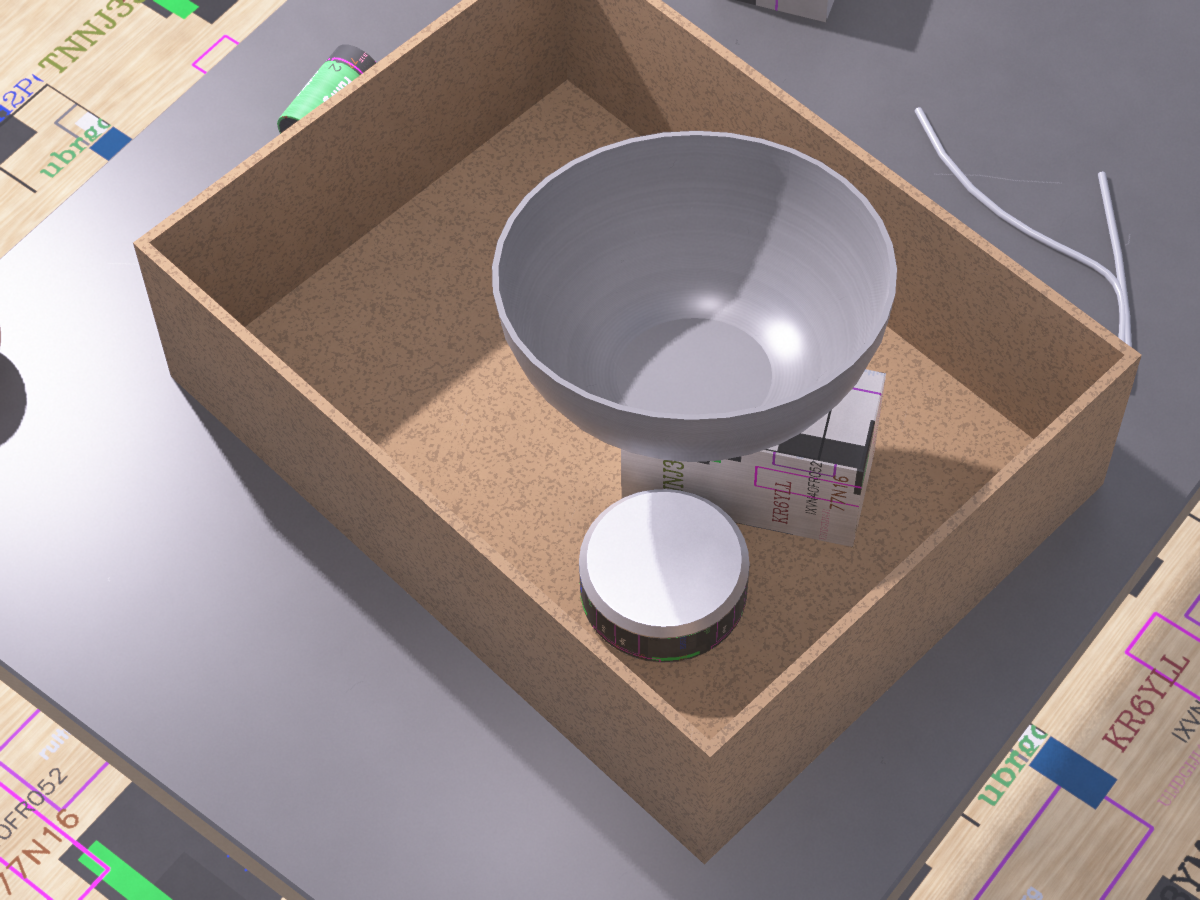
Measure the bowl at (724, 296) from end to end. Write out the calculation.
Real size ≈ 18.9 cm
Opposite edges: (494, 296), (894, 296)
Size in pixels = 894 - 494 = 400 px
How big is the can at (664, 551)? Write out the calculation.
Real size ≈ 8.8 cm
Opposite edges: (664, 489), (664, 662)
Size in pixels = 662 - 489 = 173 px
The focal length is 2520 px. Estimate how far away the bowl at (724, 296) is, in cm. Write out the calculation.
Distance from the camera = focal length · real size / size in pixels = 2520 · 18.9 / 400 = 119.1 cm
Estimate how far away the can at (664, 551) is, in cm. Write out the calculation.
Distance from the camera = focal length · real size / size in pixels = 2520 · 8.8 / 173 = 128.2 cm
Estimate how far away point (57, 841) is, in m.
2.168
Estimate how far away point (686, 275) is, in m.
1.285
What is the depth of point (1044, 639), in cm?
127.0
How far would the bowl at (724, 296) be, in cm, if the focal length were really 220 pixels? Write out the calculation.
Distance from the camera = focal length · real size / size in pixels = 220 · 18.9 / 400 = 10.4 cm
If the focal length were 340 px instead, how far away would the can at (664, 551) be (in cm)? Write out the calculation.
Distance from the camera = focal length · real size / size in pixels = 340 · 8.8 / 173 = 17.3 cm
